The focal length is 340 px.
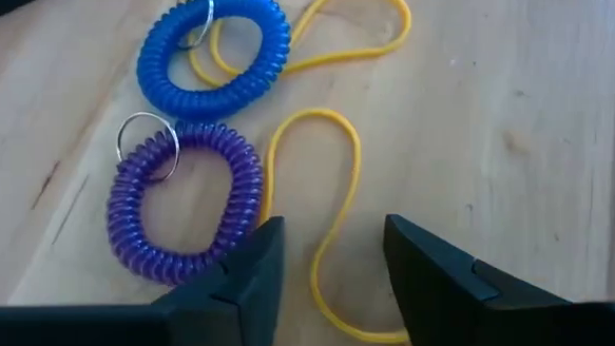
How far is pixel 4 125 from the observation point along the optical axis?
0.347 ft

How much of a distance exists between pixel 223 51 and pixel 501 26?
9.2cm

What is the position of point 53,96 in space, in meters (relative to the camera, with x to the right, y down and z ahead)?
(-0.081, -0.024, 0.109)

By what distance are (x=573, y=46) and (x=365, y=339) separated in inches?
4.32

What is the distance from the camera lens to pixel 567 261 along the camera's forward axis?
0.299 feet

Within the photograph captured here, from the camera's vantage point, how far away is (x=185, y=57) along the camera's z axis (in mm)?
118

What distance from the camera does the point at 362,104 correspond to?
0.337 ft

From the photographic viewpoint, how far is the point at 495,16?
0.112 m

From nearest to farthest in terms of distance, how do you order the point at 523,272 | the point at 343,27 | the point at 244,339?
the point at 244,339, the point at 523,272, the point at 343,27

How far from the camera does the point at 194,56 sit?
118 millimetres

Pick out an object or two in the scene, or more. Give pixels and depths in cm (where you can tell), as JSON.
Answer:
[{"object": "purple coil", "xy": [185, 205], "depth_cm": 10.0}, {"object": "yellow rubber band", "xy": [350, 190]}]

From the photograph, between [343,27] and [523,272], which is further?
[343,27]

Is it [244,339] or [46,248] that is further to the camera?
[46,248]

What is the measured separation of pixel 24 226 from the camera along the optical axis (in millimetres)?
97

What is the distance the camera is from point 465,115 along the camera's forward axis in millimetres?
103

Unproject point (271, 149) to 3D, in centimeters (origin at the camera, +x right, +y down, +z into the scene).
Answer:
(-1.0, -0.7, 10.1)

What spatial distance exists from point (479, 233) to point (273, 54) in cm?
8.1
